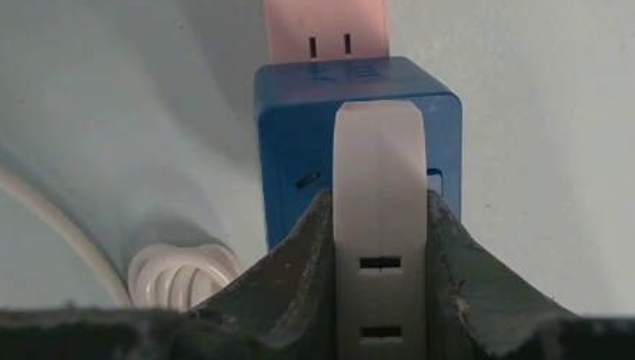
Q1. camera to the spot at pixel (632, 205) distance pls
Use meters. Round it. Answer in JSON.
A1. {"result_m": 0.30}

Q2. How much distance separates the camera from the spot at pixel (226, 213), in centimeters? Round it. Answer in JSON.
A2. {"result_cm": 27}

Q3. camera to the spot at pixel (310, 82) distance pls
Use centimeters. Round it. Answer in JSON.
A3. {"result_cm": 19}

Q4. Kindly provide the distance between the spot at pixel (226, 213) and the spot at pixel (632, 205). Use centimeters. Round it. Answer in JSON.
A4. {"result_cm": 20}

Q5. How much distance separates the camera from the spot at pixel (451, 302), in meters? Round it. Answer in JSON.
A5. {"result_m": 0.08}

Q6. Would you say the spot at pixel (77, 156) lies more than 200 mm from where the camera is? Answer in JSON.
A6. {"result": true}

